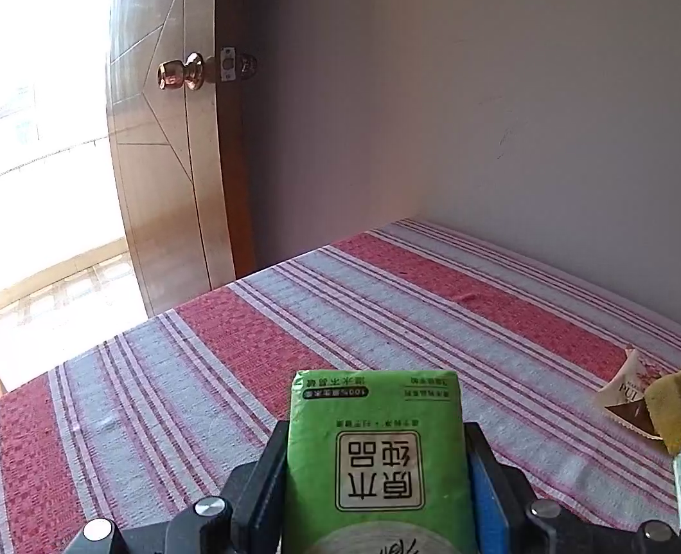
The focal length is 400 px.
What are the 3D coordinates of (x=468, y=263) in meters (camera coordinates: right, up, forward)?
(0.117, 0.014, 0.351)

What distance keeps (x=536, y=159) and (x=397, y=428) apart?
0.346 m

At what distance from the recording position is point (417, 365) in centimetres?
22.0

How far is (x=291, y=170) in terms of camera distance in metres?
0.647

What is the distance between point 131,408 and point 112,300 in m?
1.952

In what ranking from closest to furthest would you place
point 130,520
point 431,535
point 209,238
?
point 431,535 → point 130,520 → point 209,238

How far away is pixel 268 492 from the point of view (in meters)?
0.077

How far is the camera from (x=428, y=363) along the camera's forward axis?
220mm

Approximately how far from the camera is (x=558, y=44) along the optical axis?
0.923 ft

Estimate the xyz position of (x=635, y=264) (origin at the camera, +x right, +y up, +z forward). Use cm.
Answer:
(27.0, 2.1, 29.2)

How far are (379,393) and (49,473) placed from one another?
194mm

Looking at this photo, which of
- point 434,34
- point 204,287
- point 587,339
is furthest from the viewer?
point 204,287

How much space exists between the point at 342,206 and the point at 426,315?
34.6 cm

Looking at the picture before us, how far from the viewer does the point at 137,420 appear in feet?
0.623

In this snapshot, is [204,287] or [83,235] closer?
[204,287]

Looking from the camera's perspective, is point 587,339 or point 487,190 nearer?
point 587,339

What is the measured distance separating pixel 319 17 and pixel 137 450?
566 mm

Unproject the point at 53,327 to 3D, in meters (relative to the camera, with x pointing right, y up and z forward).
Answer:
(-1.473, -0.198, 1.615)

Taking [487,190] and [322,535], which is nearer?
[322,535]

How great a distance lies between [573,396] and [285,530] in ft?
0.601

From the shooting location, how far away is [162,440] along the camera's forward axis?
0.580 feet

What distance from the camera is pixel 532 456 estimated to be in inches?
6.05

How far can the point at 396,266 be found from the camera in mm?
344
